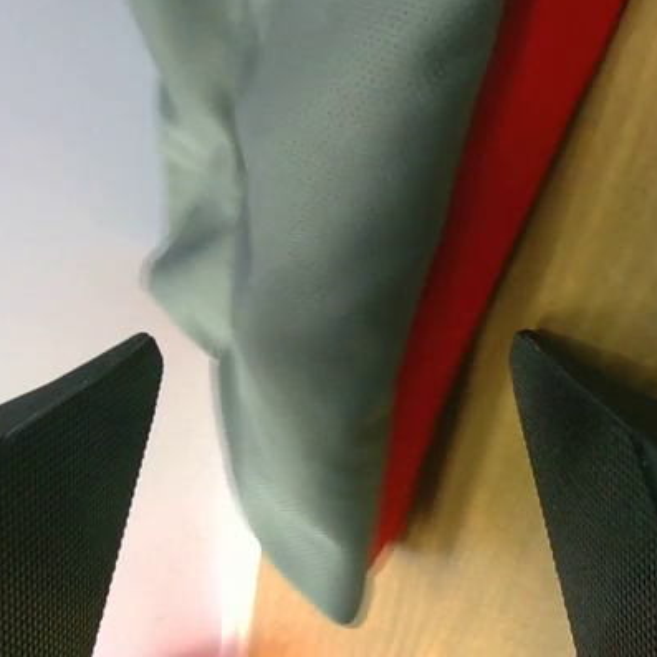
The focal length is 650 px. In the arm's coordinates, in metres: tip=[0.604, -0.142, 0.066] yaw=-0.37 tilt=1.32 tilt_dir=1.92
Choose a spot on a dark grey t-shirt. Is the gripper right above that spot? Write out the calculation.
Dark grey t-shirt: pixel (338, 161)
Where the gripper would land: (360, 346)
Offset right in the picture ≈ 0.015 m, after correcting for the viewing angle (in raw pixels, the point is left of the landing spot)
Offset up in the picture ≈ 0.040 m
Picture right, in the arm's axes = (cos(yaw), sin(yaw)) = (cos(-0.37), sin(-0.37)) = (0.932, -0.362)
Picture up, in the arm's axes = (-sin(yaw), cos(yaw)) = (0.362, 0.932)
Move = offset right · picture right + offset up · picture up = 0.015 · (0.932, -0.362) + 0.040 · (0.362, 0.932) = (0.028, 0.032) m
New position = tip + move = (0.604, -0.142) + (0.028, 0.032) = (0.632, -0.110) m
Length of the move = √(0.028² + 0.032²) = 0.043 m
Lined up (within 0.02 m)? 0.043 ≥ 0.02, so no
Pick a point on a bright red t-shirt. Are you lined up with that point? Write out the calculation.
Bright red t-shirt: pixel (553, 78)
Where the gripper would land: (360, 346)
Offset right in the picture ≈ 0.035 m
Offset up in the picture ≈ 0.056 m
Picture right, in the arm's axes = (cos(yaw), sin(yaw)) = (cos(-0.37), sin(-0.37)) = (0.932, -0.362)
Picture up, in the arm's axes = (-sin(yaw), cos(yaw)) = (0.362, 0.932)
Move = offset right · picture right + offset up · picture up = 0.035 · (0.932, -0.362) + 0.056 · (0.362, 0.932) = (0.053, 0.040) m
New position = tip + move = (0.604, -0.142) + (0.053, 0.040) = (0.657, -0.102) m
Length of the move = √(0.053² + 0.040²) = 0.066 m
Lined up (within 0.02 m)? 0.066 ≥ 0.02, so no
